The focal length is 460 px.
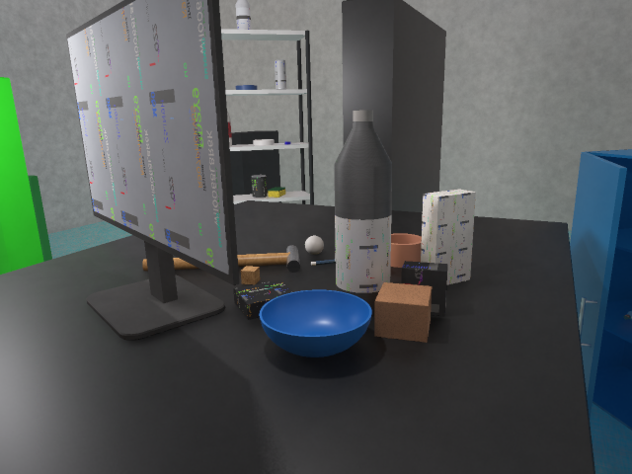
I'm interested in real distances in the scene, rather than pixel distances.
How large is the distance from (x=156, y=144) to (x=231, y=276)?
23.3 cm

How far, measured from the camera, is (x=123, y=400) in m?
0.519

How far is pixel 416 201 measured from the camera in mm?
2005

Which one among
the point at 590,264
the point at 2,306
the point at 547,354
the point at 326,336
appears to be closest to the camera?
the point at 326,336

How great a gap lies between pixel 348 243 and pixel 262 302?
0.164 meters

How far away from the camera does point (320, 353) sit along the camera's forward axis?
1.857ft

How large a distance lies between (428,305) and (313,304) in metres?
0.171

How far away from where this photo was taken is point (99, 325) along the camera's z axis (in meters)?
0.710

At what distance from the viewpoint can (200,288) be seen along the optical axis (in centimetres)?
82.3

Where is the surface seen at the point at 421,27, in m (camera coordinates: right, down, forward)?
(0.416, -0.831, 1.816)

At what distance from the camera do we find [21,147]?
165.2 cm

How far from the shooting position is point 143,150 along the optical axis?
2.217 ft

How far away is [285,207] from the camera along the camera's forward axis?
1.575m

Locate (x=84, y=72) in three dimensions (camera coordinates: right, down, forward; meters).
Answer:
(-0.416, -0.295, 0.823)

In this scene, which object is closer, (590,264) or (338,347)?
(338,347)

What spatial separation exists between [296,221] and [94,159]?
2.034ft

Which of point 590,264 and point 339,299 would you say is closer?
point 339,299
